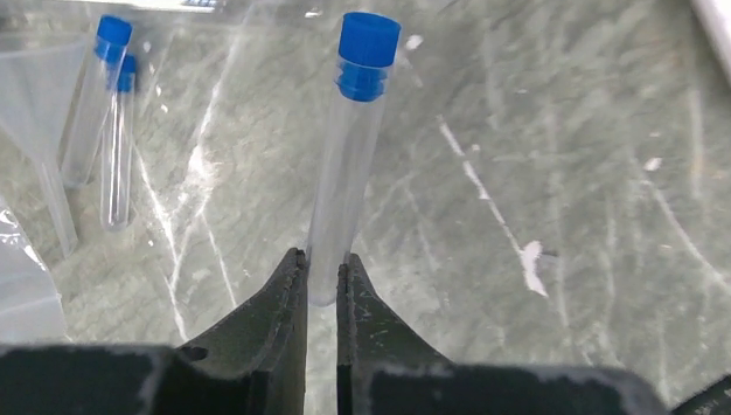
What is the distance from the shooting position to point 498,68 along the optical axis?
0.829 feet

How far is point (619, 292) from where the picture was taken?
0.921ft

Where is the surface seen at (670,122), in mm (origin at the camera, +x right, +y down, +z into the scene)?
(160, -45, 267)

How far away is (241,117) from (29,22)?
0.104 meters

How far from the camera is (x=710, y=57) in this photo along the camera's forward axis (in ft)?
0.863

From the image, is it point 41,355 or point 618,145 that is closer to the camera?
point 41,355

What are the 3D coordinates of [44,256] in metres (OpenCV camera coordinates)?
(-0.161, 0.025, 0.246)

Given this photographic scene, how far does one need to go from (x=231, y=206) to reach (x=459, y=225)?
0.384 feet

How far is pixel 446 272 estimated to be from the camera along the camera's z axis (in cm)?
26.9

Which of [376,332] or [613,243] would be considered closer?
[376,332]

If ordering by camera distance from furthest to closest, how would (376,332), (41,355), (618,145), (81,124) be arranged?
(618,145)
(81,124)
(376,332)
(41,355)

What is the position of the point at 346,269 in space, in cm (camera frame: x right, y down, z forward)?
(-0.5, 1.6, 12.7)

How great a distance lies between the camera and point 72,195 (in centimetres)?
24.2

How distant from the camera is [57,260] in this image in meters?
0.247

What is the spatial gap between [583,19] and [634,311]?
0.160 meters

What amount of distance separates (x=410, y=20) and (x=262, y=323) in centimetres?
19.5

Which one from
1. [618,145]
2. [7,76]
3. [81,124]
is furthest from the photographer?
[618,145]

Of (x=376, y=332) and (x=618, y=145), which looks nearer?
(x=376, y=332)

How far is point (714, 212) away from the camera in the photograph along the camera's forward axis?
0.913 feet

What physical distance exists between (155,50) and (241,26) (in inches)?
1.67

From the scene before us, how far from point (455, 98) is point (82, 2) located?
17.6cm

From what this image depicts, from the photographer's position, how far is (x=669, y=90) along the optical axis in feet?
0.865

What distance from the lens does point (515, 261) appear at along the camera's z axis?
0.271 m
